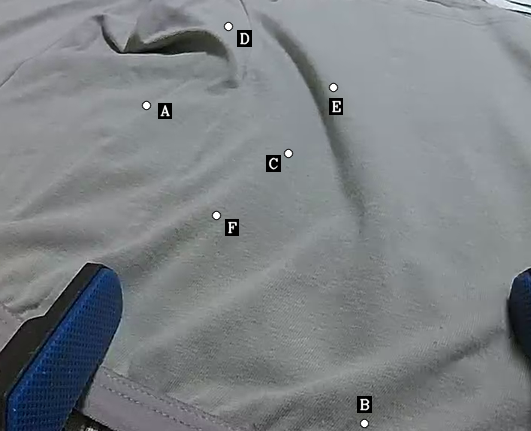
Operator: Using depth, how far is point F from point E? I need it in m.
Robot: 0.07 meters.
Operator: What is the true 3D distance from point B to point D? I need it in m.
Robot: 0.17 meters.
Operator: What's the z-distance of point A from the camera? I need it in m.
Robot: 0.17 meters.
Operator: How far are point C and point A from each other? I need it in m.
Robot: 0.06 meters.
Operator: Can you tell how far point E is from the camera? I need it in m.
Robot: 0.17 meters.
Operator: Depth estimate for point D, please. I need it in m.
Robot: 0.21 meters.
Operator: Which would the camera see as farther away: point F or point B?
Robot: Point F.
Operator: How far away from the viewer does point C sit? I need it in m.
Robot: 0.15 meters.
